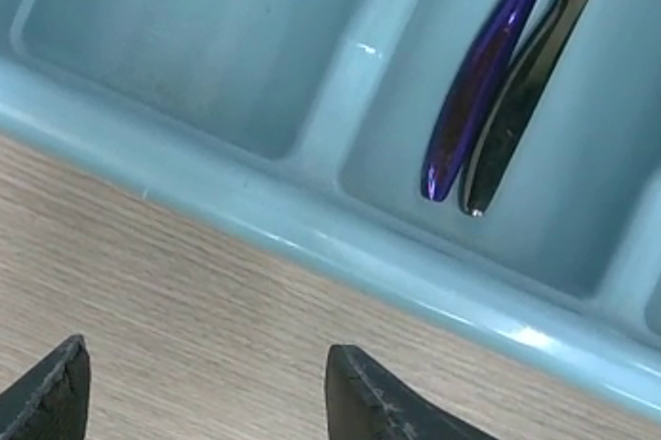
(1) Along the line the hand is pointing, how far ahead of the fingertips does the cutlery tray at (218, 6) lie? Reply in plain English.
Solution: Roughly 19.0cm ahead of the tips.
